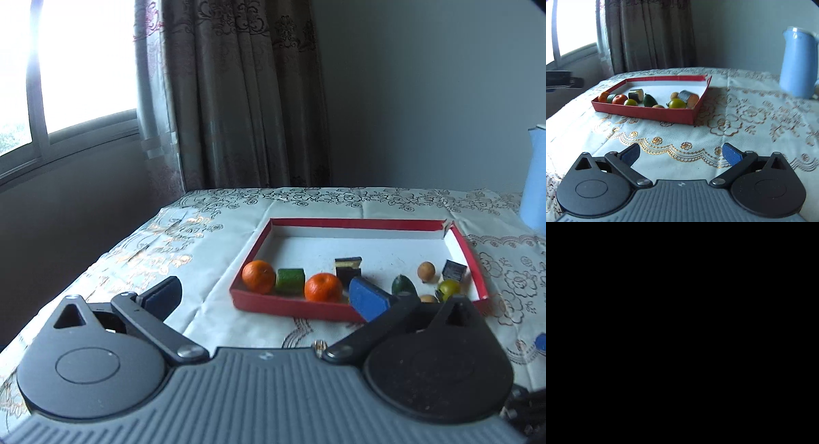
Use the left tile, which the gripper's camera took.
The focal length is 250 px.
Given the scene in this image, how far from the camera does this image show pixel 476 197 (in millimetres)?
493

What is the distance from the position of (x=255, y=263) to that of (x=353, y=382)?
26.5 centimetres

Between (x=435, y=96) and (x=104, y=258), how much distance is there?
130.9cm

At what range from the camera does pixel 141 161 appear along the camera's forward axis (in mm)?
800

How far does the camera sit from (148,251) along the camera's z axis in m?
0.45

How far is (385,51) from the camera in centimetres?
90.5

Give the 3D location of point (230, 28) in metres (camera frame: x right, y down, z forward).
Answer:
(-0.127, -0.670, 0.716)

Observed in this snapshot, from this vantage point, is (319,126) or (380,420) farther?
(319,126)

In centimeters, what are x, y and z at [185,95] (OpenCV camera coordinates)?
(-24.2, -36.3, 67.0)

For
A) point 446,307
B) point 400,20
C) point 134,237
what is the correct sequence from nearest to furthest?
point 446,307, point 134,237, point 400,20

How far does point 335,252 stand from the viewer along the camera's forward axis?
14.91 inches

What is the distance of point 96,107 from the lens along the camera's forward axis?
0.67m

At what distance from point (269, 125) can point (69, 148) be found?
0.73 metres

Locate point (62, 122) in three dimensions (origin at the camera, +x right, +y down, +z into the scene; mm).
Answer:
(-668, -310, 587)

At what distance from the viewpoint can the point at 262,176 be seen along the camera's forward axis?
3.200 feet

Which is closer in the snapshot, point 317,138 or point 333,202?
point 333,202

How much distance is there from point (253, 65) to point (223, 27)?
0.18 m

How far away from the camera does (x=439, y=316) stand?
0.07 meters

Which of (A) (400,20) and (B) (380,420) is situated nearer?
(B) (380,420)

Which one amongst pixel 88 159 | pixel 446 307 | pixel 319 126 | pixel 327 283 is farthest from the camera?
pixel 319 126

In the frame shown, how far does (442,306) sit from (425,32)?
1273 mm

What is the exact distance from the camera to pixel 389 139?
3.524ft

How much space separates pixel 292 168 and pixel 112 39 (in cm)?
100.3
